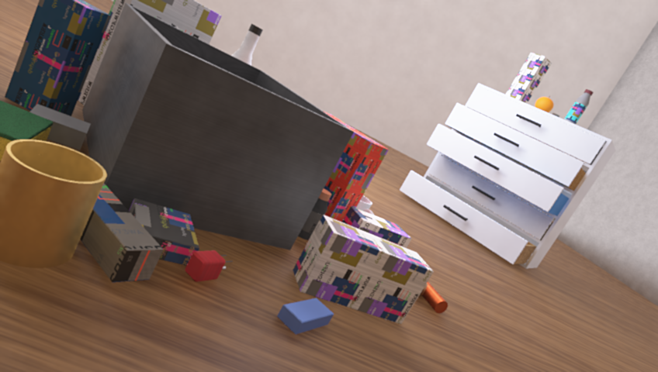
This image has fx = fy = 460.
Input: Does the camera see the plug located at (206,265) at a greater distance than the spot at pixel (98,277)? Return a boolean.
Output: true
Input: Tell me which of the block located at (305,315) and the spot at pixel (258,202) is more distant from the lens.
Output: spot at pixel (258,202)
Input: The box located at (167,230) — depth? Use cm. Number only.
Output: 54.1
